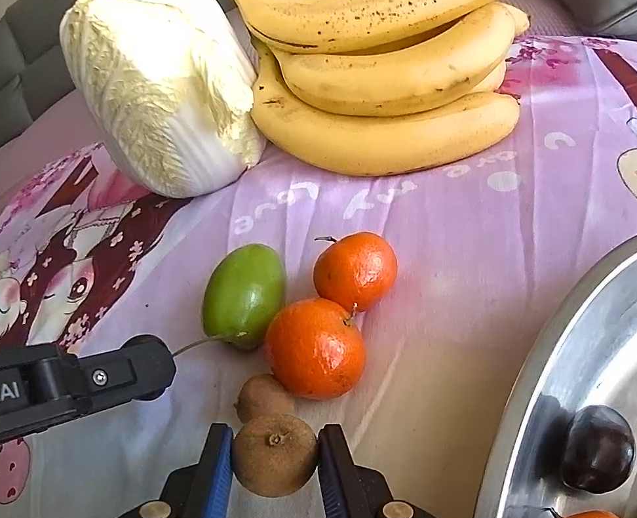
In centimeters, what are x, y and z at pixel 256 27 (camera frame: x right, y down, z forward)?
(-3.1, -13.8, 20.8)

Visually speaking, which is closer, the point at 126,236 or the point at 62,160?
the point at 126,236

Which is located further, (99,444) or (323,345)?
(99,444)

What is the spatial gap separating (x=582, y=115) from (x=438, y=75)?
0.368ft

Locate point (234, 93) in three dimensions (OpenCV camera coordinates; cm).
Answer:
(-4.0, -8.5, 19.0)

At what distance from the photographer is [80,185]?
15.78 inches

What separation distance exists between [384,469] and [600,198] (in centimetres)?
16.6

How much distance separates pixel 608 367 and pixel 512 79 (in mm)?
236

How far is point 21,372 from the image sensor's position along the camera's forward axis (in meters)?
0.071

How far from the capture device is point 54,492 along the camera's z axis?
15.9cm

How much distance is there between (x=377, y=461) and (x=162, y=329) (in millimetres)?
139

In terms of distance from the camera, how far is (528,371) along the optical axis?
10.8 cm

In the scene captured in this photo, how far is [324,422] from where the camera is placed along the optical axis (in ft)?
0.489

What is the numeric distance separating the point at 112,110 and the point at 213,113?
0.064 m

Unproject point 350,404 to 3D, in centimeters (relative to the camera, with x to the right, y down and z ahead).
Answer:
(1.3, 5.7, 15.1)

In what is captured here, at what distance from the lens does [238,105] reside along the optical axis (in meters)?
0.191

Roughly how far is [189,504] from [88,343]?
197mm

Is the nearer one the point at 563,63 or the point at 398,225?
the point at 398,225

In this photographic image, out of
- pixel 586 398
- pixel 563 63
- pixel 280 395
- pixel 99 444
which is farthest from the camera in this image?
pixel 563 63

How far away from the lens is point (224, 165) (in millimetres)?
255

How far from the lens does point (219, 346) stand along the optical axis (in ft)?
0.619

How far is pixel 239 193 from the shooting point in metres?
0.260

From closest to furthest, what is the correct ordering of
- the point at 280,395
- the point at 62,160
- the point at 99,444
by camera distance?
the point at 280,395 < the point at 99,444 < the point at 62,160
